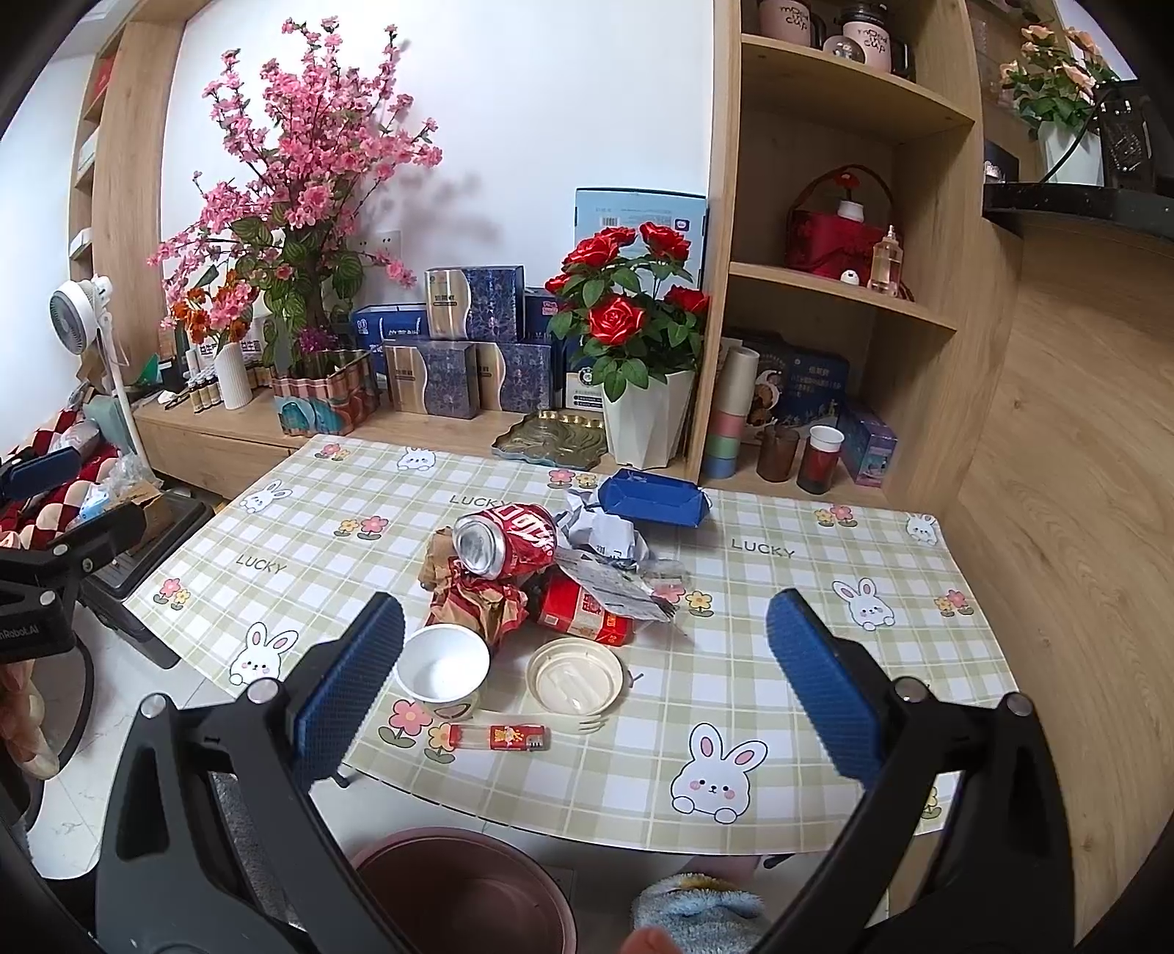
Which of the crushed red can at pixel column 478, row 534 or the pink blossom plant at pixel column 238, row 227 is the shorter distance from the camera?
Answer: crushed red can
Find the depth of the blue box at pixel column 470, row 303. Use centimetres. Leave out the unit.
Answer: 88.9
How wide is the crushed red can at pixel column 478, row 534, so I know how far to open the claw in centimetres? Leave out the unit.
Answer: 10.3
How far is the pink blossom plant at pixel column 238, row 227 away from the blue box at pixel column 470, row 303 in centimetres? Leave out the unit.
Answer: 66.0
